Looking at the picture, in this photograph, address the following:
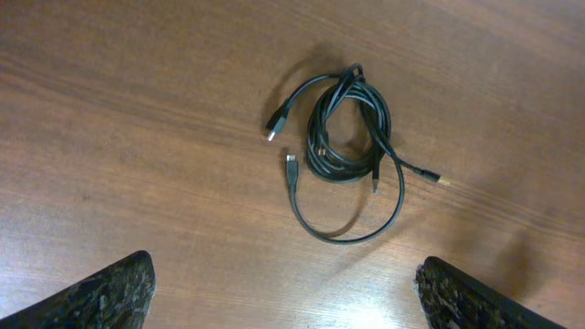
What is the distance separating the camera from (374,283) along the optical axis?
0.378 metres

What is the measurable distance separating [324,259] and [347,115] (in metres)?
0.182

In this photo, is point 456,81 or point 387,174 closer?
point 387,174

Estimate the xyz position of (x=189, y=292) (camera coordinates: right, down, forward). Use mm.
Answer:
(-114, 140, 324)

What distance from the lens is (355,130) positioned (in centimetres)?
38.2

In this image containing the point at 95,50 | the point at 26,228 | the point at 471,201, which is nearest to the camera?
the point at 26,228

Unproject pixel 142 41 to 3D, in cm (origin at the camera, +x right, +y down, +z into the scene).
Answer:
(-16.7, -13.6, 32.5)

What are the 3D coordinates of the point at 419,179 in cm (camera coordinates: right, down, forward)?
(17.1, 2.0, 40.2)

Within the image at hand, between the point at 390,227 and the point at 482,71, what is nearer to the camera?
the point at 390,227

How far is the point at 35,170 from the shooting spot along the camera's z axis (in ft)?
0.965

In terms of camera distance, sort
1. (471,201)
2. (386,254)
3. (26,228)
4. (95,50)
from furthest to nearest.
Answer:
(471,201)
(386,254)
(95,50)
(26,228)

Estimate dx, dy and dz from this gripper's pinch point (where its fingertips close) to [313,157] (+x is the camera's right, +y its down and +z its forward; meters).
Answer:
(0.025, -0.043, 0.258)

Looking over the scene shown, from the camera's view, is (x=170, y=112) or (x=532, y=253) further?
(x=532, y=253)

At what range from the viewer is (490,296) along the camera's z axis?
0.069 meters

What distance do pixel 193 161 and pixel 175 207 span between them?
5.5 cm

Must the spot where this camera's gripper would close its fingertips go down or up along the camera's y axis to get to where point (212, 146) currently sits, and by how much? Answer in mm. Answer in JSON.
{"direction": "up", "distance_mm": 55}

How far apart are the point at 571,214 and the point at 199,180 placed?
22.33 inches

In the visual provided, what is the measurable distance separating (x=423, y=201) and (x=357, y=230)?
0.104 metres

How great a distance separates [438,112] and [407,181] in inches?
4.31

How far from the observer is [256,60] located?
355mm

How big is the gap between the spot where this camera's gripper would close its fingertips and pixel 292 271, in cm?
27.4

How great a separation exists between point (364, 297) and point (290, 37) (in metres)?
0.340

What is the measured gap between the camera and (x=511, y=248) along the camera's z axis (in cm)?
43.5

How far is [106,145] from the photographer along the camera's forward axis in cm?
31.1

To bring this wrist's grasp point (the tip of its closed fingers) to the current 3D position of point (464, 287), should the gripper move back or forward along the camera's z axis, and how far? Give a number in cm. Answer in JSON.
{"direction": "back", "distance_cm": 2.0}

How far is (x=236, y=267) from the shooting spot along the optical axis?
1.107 ft

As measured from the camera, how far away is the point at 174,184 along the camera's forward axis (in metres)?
0.325
